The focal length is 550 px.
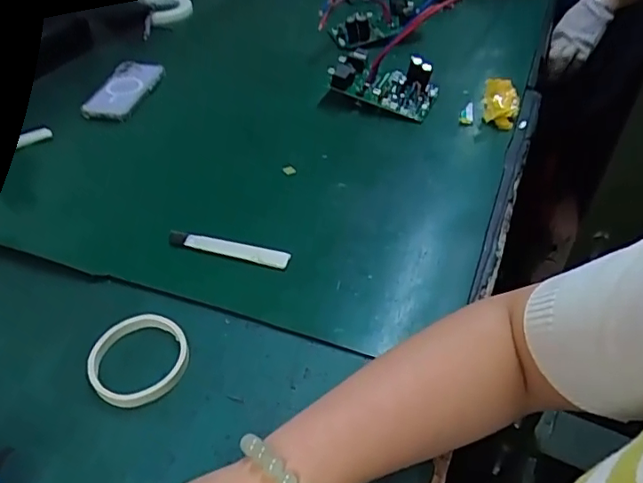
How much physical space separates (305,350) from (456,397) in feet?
0.620

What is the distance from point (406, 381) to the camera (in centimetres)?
34.9

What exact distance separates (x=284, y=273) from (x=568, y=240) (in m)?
1.041

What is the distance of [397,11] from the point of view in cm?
98.3

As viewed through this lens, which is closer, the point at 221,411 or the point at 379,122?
the point at 221,411

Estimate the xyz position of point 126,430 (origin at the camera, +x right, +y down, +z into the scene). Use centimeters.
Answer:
(-16.2, 15.7, 45.7)

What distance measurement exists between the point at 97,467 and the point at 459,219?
44.2 cm

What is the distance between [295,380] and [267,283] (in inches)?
4.76

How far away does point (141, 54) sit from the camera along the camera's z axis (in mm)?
1089

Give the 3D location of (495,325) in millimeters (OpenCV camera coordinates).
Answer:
(115, 56, 366)

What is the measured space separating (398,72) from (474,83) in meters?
0.113

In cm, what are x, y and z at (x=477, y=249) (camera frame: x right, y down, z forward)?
(16.7, 0.9, 59.4)

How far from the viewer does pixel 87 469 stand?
43.8 centimetres

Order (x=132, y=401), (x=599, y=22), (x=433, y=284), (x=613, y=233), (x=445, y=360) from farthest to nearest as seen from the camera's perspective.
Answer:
(x=599, y=22)
(x=433, y=284)
(x=132, y=401)
(x=613, y=233)
(x=445, y=360)

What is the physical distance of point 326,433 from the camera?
33.0 cm

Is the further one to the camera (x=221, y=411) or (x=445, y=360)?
(x=221, y=411)

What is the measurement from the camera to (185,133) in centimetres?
76.3

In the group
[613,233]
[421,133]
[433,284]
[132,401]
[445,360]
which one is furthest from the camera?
[421,133]

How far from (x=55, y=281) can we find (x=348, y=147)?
38.0cm

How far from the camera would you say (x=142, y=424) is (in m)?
0.460

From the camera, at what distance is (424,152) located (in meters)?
0.718

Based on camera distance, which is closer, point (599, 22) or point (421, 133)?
point (421, 133)

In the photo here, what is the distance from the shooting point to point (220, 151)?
725 mm
